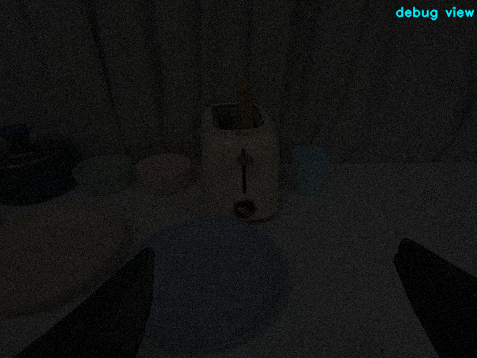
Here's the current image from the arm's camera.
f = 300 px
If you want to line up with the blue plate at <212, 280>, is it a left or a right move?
left
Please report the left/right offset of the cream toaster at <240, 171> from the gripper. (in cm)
left by 0.7 centimetres
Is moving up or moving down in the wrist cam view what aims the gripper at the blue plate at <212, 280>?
down
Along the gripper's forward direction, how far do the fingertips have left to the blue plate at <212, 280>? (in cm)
about 21.9 centimetres
